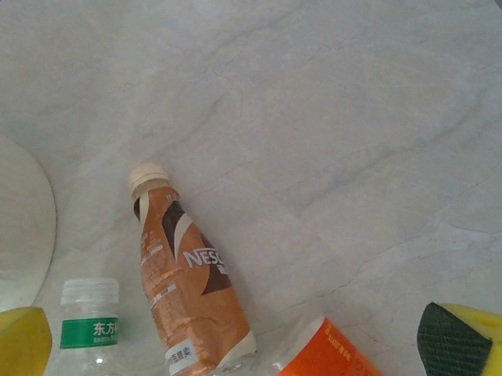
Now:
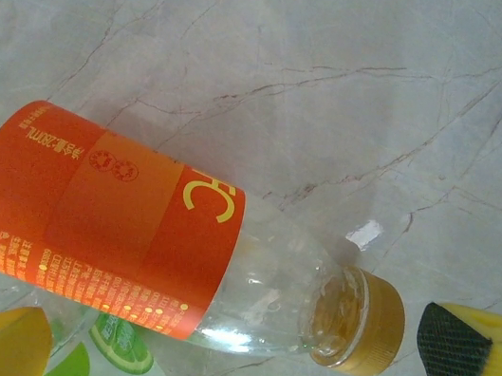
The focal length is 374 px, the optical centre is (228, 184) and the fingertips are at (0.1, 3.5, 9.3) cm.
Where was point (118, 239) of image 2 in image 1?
out of view
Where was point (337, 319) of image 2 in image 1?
out of view
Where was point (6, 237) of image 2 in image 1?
out of view
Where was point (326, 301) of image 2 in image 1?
out of view
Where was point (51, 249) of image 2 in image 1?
out of view
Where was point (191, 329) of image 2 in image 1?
out of view
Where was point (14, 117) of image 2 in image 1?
[322, 326]
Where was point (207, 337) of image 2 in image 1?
out of view
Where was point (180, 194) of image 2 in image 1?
out of view
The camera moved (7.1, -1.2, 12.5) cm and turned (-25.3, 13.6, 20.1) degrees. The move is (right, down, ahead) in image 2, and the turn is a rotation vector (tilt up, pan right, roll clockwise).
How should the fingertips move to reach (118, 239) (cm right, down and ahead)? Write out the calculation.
In image 1: out of view, so can't triangulate
Depth ≈ 10.6 cm
Right of the camera = (x − centre x) × depth / focal length = (118 − 228) × 10.6 / 374 = -3.1 cm
Down from the camera = (y − centre y) × depth / focal length = (239 − 184) × 10.6 / 374 = 1.6 cm
Offset = (right, down, depth) − fingertips = (-3.1, 1.6, 10.6) − (0.1, 3.5, 9.3) = (-3.2, -1.9, 1.3) cm
Would the fingertips close on that exact spot? no
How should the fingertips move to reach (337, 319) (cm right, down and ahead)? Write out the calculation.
In image 1: out of view, so can't triangulate
Depth ≈ 13.7 cm
Right of the camera = (x − centre x) × depth / focal length = (337 − 228) × 13.7 / 374 = 4.0 cm
Down from the camera = (y − centre y) × depth / focal length = (319 − 184) × 13.7 / 374 = 4.9 cm
Offset = (right, down, depth) − fingertips = (4.0, 4.9, 13.7) − (0.1, 3.5, 9.3) = (3.9, 1.4, 4.4) cm
Would the fingertips close on that exact spot? no
